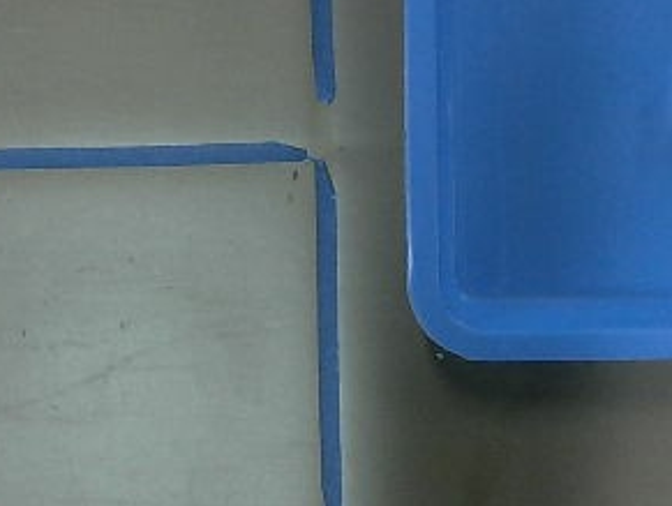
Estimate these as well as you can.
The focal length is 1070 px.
Q: what is distance of pixel column 402, row 225 to the camera
(a) 53 cm
(b) 31 cm
A: a
Q: what is distance of pixel column 661, row 24 to the camera
(a) 29 cm
(b) 51 cm
(c) 9 cm
(d) 16 cm
A: b
Q: what is distance of pixel column 569, row 21 to the camera
(a) 28 cm
(b) 15 cm
(c) 8 cm
(d) 51 cm
A: d
